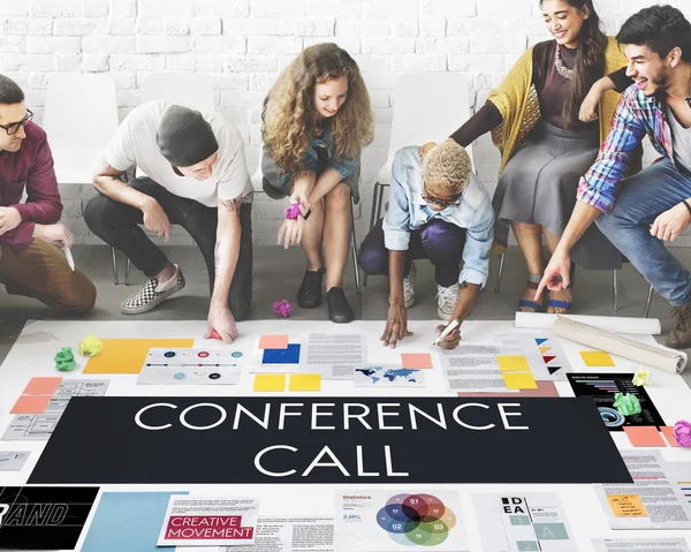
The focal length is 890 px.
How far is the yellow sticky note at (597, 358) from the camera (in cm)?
367.4
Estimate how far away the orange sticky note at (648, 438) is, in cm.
316.8
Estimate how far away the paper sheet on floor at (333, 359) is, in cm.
367.8
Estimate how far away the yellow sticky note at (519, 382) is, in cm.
349.6
